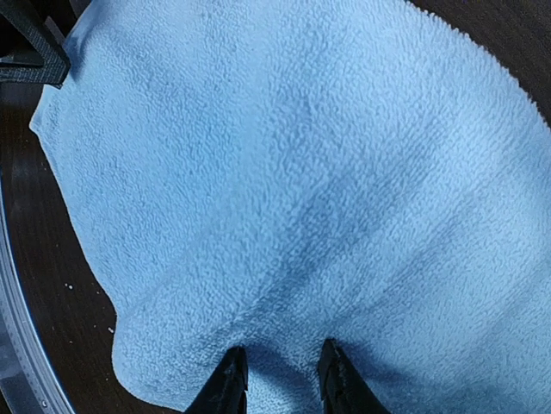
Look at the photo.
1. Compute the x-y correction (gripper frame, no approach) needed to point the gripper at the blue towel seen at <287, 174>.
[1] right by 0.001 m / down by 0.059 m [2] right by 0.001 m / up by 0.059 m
[2]
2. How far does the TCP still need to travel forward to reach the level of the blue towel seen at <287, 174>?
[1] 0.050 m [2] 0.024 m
[2]
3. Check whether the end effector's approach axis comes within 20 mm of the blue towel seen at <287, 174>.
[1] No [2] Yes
[1]
